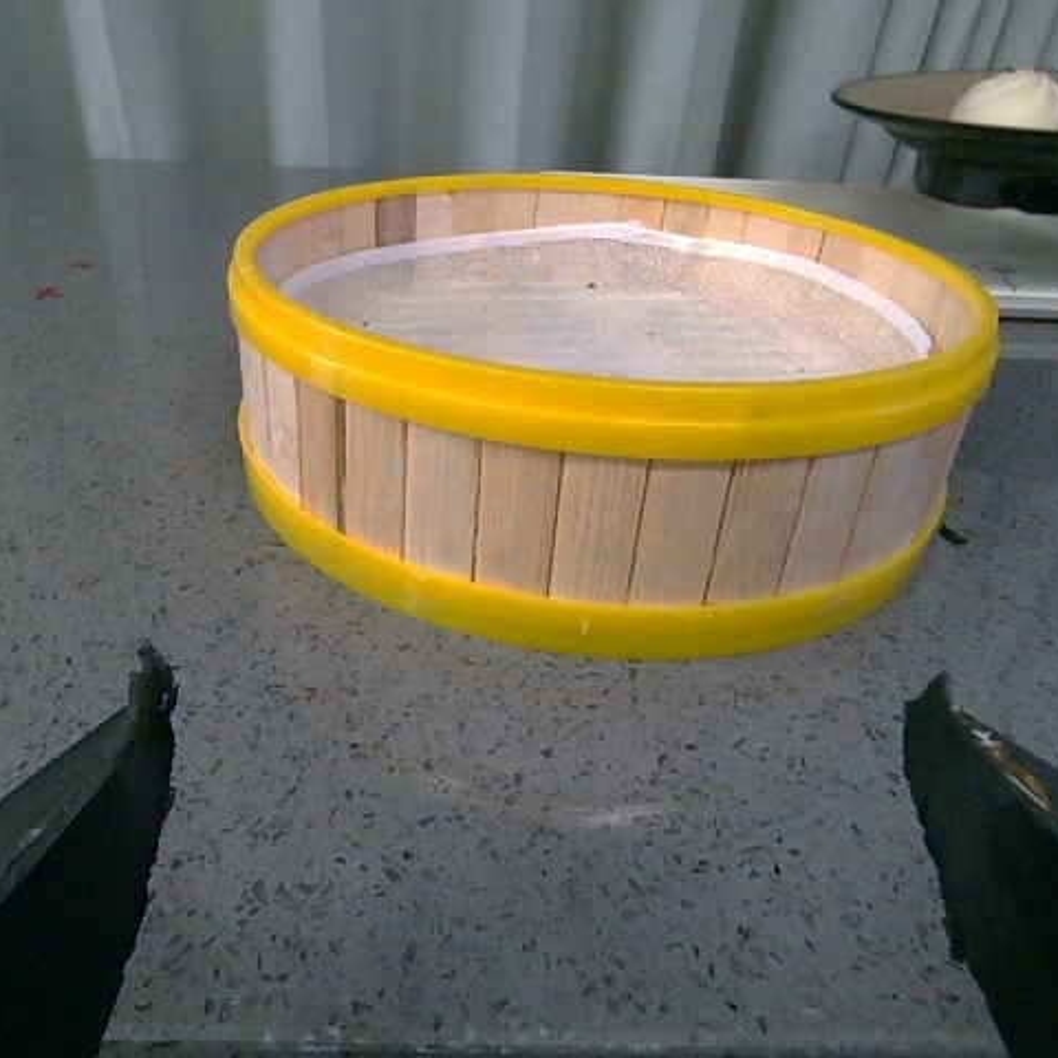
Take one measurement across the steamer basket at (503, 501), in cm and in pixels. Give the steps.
Physical size ≈ 17.6 cm
Edge pixels: (244, 371), (950, 460)
Size in pixels = √((950 - 244)² + (460 - 371)²) = 712 px
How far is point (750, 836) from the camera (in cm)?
16.3
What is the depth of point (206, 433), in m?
0.292
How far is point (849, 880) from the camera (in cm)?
15.5
